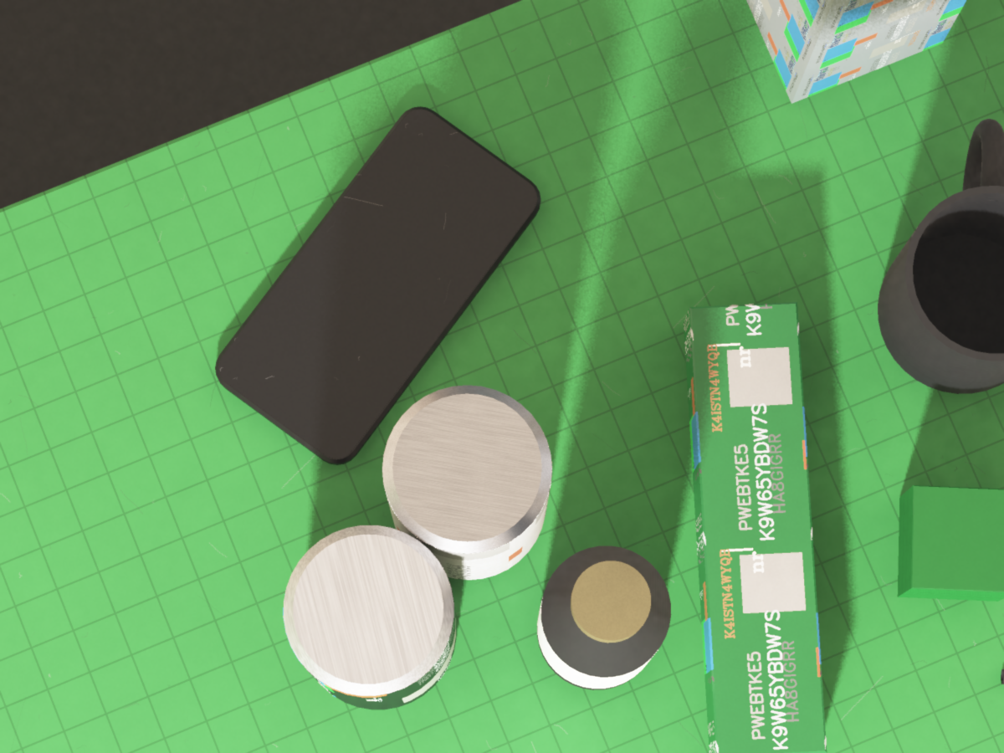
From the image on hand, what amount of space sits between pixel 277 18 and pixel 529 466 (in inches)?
46.03

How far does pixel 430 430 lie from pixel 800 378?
0.177 m

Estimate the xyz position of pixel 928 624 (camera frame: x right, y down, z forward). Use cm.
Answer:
(18.1, 10.5, 129.8)

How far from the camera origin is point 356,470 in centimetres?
130.7

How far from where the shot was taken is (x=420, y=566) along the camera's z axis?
117.9 cm

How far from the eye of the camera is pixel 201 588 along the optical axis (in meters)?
1.299

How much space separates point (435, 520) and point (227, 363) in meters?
0.166

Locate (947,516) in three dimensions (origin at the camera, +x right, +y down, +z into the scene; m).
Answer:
(0.184, 0.058, 1.262)

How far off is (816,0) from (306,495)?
30.5cm

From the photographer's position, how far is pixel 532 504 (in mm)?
1183

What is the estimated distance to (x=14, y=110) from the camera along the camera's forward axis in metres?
2.287

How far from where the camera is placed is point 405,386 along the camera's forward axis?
4.285 feet

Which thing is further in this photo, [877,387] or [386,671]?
[877,387]

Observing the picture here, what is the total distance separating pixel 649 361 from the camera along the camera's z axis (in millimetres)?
1315

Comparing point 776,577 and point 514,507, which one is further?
point 776,577

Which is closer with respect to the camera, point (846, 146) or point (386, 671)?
point (386, 671)

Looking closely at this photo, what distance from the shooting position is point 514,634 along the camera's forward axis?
129.7 cm
